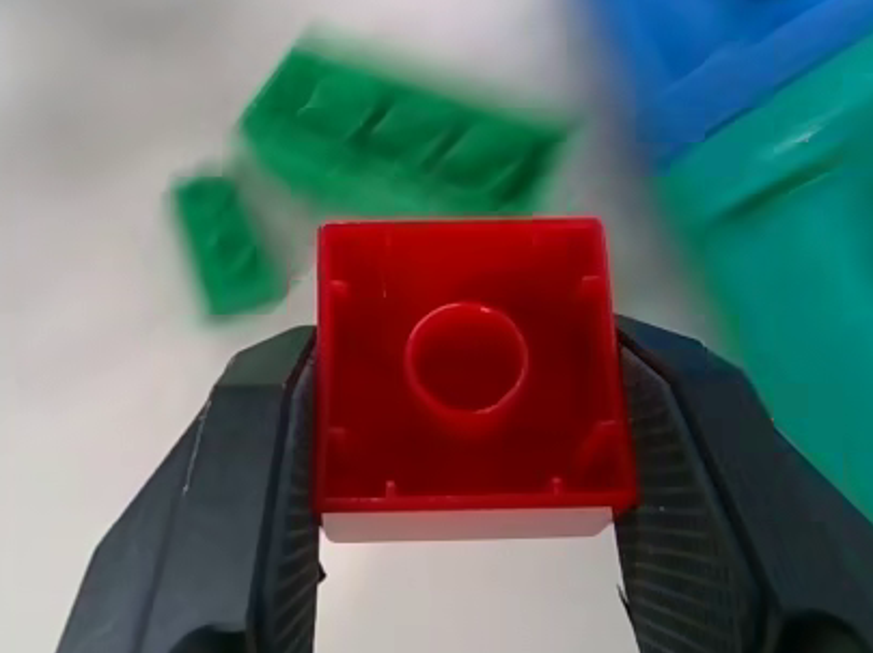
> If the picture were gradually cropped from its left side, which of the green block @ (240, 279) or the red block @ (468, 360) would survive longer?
The red block.
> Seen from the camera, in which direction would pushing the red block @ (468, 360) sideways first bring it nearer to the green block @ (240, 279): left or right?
Left.
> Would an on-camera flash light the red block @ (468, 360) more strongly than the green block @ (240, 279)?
Yes.
